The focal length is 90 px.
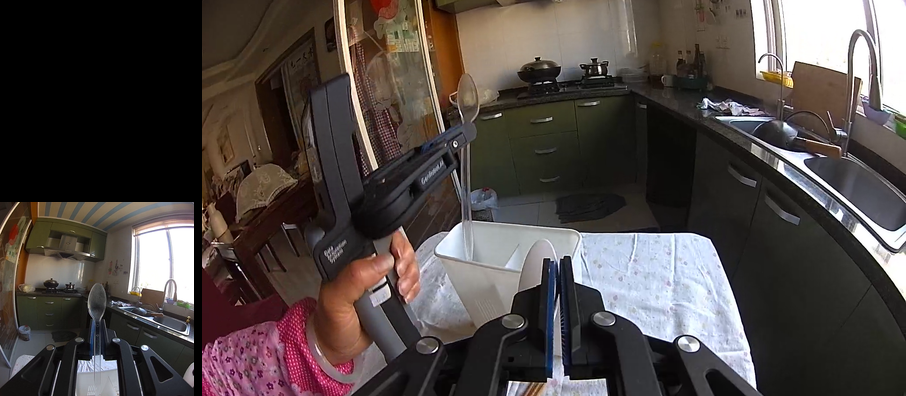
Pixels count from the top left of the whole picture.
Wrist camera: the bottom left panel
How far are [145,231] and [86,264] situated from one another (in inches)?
64.18

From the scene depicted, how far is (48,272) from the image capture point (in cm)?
181.9

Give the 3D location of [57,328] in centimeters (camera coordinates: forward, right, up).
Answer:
(163.6, -78.2, -58.9)

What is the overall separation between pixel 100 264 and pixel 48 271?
1274 millimetres

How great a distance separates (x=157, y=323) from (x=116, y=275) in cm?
135.3

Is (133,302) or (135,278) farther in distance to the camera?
(135,278)

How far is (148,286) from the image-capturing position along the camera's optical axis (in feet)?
4.271

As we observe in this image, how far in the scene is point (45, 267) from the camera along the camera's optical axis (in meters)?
1.751

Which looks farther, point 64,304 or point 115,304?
point 64,304

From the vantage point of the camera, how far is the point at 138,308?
3.182ft

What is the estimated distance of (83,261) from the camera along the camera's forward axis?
2183 millimetres

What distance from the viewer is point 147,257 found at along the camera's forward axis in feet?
4.155

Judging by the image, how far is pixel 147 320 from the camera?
678 millimetres

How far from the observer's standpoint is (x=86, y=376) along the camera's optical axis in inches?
4.93

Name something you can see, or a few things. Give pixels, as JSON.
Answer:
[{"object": "clear plastic spoon", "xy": [97, 299]}]

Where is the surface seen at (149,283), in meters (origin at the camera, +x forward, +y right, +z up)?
(1.284, 0.834, 0.248)

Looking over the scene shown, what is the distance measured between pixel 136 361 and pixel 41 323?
5.907 feet

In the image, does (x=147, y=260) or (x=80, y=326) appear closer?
(x=147, y=260)
